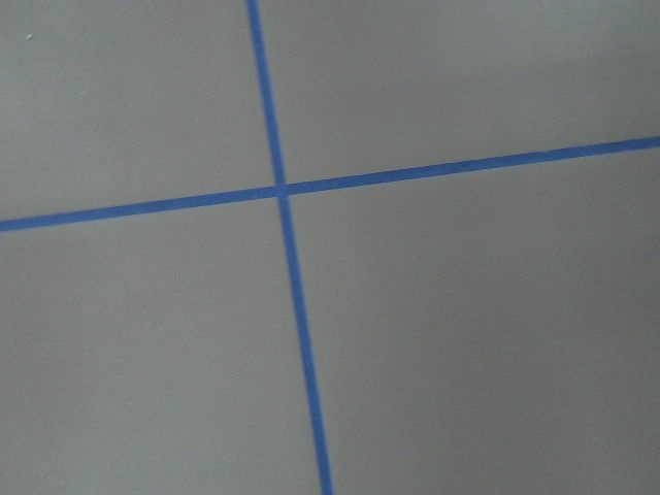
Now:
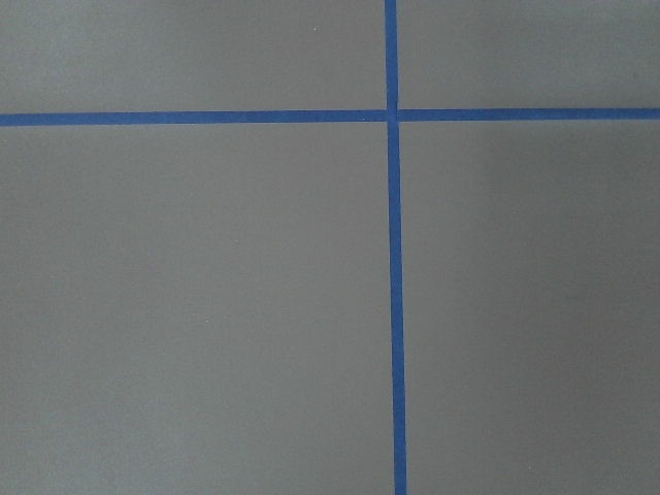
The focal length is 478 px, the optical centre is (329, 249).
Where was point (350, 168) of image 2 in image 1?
[247, 244]
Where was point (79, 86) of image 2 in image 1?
out of view
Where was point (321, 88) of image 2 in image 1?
[212, 173]
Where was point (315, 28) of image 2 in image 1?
[200, 118]
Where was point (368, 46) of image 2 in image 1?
[252, 129]
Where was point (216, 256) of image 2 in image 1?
[129, 342]
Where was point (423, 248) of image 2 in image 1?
[324, 310]
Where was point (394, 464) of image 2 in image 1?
out of view
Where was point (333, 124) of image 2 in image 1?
[227, 205]
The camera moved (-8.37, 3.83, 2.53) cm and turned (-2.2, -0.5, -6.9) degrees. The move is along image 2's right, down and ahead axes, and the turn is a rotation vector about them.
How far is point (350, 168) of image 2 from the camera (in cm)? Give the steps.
Match in image 1: (247, 244)
Lens distortion: small
With the camera's turn undone = (247, 244) rotated by (2.2, 0.5, 6.9) degrees = (253, 216)
Disparity in x = 253 − 350 = -97 px
Pixels from centre = 253 − 329 = -76 px
Depth = (focal length × move right − pixels from centre × move ahead) ÷ disparity = (478 × (-8.37) − (-76) × 2.53) ÷ (-97) = (-4000.86 − (-192.28)) ÷ (-97) = -3808.58 ÷ (-97) = 39.3 cm
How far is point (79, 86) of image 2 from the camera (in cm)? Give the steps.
Match in image 1: out of view, so can't triangulate
Estimated depth ≈ 39.6 cm
